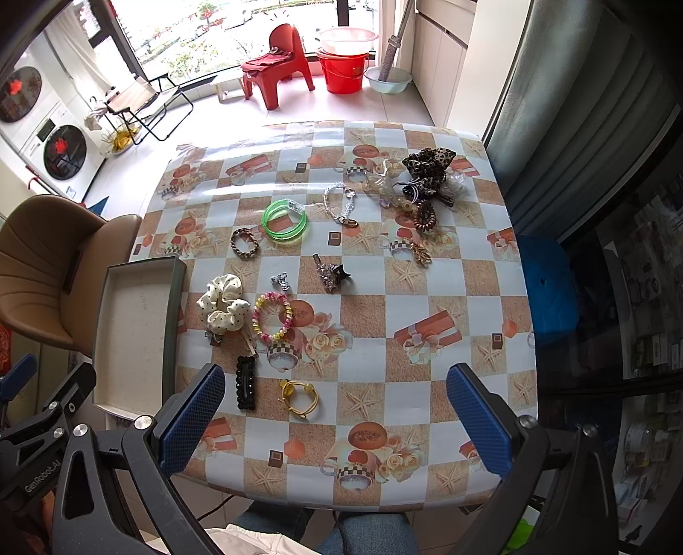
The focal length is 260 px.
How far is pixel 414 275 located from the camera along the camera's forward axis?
396 millimetres

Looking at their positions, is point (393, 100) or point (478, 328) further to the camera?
point (393, 100)

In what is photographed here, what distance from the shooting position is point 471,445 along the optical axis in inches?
11.77

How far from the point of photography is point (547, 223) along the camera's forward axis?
53.0cm

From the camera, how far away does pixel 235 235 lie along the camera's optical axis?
1.438 feet

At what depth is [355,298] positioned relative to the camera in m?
0.39

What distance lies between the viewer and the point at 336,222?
1.424 feet

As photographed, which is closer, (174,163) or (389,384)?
(389,384)

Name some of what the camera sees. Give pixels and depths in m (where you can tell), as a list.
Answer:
- cream dotted scrunchie (224, 308): 0.384 m
- brown coil tie (424, 215)
- yellow hair tie (298, 397)
- brown braided bracelet (244, 243)
- green bangle (283, 222)
- clear chain (341, 205)

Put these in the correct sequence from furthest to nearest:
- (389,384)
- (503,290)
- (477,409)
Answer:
(503,290), (389,384), (477,409)

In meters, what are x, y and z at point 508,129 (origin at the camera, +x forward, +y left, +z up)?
(0.378, -0.363, 0.337)

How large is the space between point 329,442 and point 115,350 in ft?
1.46

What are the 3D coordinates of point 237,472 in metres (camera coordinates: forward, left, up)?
(0.305, 0.145, -0.271)

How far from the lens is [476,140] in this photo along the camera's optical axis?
0.48 meters

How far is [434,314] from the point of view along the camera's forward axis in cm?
37.5

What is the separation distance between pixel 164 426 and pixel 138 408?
43.6 centimetres

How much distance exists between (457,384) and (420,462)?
0.29 m

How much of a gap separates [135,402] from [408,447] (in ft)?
1.54
